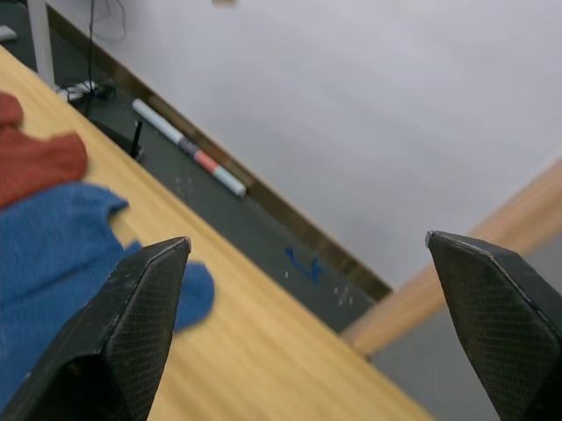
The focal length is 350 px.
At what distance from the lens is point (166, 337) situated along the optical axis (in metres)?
0.083

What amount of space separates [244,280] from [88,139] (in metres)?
0.232

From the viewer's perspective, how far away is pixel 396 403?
311 millimetres

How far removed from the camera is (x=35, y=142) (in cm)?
33.3

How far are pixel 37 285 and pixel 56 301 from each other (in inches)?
0.77

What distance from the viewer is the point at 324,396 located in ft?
0.946

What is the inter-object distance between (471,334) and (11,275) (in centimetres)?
29.7

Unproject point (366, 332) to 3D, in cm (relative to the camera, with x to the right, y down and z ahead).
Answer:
(8.2, 12.2, 33.3)

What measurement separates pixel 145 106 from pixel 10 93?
3.353ft

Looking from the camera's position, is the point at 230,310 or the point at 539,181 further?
the point at 230,310

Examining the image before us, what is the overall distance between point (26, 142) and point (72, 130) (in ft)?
0.167

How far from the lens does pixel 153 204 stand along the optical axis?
34.9 cm

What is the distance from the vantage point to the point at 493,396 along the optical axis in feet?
0.240

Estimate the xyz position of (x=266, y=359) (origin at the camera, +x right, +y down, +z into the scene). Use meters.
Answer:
(-0.013, 0.129, 0.290)

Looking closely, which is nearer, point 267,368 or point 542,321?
point 542,321

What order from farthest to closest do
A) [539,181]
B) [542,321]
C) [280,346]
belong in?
[280,346]
[539,181]
[542,321]

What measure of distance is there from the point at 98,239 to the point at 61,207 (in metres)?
0.044

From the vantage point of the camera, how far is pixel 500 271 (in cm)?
7.0

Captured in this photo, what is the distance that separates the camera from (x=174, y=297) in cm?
9.0

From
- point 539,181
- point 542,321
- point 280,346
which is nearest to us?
point 542,321

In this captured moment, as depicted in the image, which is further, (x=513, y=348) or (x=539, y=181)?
(x=539, y=181)

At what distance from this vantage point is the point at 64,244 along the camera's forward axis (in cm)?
27.7

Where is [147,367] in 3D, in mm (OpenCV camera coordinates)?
(-28, 34, 72)
